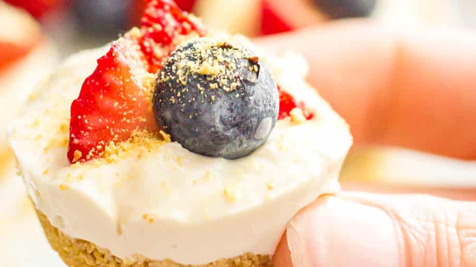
The whole blueberry located at [216, 98] — how wide is it in reality?
0.7 inches
